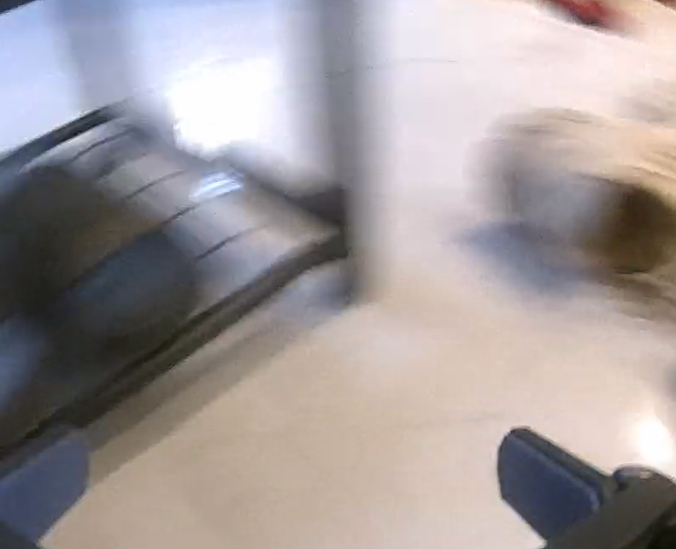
Pixel (184, 112) lies at roughly 67.9 centimeters from the camera.
Given pixel (306, 217) and pixel (518, 44), the farther one from the lens is pixel (518, 44).
A string stretched from pixel (361, 343) to pixel (184, 112) would measure 40.8 centimeters.
As the crow flies, pixel (518, 44) to pixel (343, 540) is 69.3 centimeters.
Pixel (306, 217) and pixel (45, 126) are 47.6 centimeters apart.
Relative to pixel (343, 540), pixel (239, 420) is further back by 6.1 centimeters.
Pixel (361, 343) sits 39.0 centimeters from the camera.
In this image, the depth of pixel (45, 126) is roughly 69.6 centimeters.
